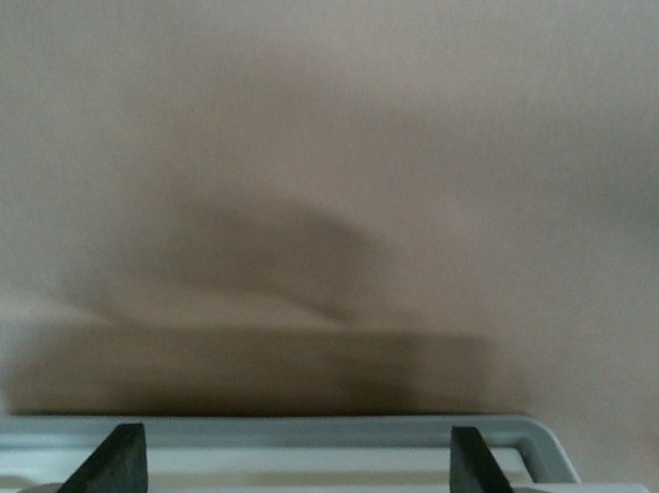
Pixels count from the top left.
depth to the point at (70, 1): 16 centimetres.
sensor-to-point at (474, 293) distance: 22 centimetres.
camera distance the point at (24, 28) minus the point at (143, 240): -4 centimetres.
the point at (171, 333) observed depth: 23 centimetres.
